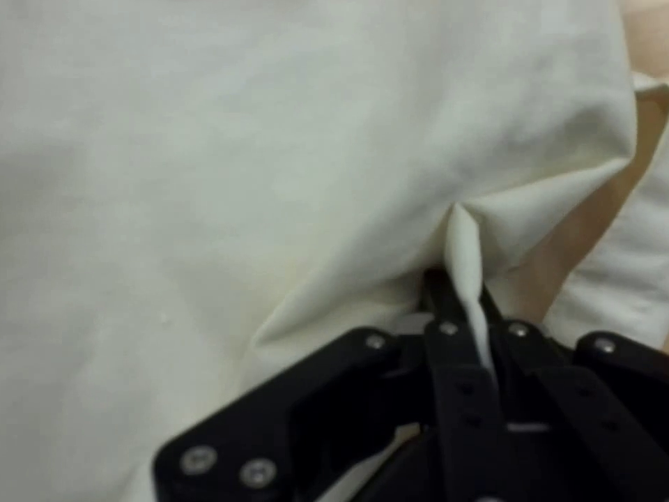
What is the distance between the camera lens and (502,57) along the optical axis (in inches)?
6.96

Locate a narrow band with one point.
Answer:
(642, 278)

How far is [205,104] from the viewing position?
18.9 centimetres

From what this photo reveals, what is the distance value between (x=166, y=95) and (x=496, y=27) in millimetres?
121

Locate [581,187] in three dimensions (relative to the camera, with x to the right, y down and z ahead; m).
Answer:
(0.082, -0.021, 0.165)

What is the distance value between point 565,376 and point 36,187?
0.181 meters

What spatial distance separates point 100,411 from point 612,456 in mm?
159

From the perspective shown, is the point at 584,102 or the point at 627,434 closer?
the point at 627,434

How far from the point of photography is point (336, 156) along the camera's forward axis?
181 millimetres

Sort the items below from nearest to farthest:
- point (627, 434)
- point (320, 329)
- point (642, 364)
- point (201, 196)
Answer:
point (627, 434), point (642, 364), point (320, 329), point (201, 196)

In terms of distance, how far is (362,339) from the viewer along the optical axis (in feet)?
0.386

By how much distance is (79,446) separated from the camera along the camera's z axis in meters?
0.175

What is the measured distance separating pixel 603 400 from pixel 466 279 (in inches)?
2.40

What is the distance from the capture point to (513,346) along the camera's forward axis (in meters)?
0.118

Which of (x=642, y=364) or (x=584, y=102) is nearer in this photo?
(x=642, y=364)

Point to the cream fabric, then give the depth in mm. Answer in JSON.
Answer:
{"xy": [195, 175], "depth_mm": 187}

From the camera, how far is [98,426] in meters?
0.176

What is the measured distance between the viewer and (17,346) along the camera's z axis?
0.182m

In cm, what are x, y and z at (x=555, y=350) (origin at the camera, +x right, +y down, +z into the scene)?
(5.2, 2.3, 11.7)
